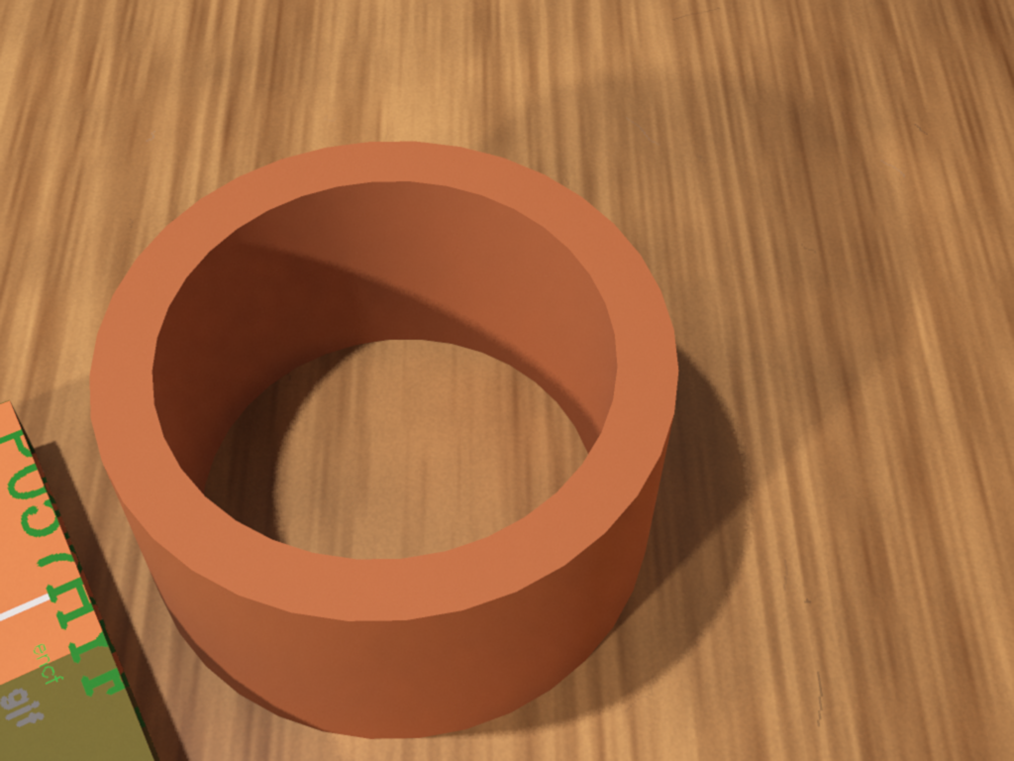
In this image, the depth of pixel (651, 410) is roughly 22.1 cm.
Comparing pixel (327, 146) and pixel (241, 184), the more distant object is pixel (327, 146).
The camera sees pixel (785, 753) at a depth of 23.9 cm.
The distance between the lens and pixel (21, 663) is 22.7 cm.
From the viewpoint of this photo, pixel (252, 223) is 24.3 cm away.
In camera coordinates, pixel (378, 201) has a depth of 25.3 cm.
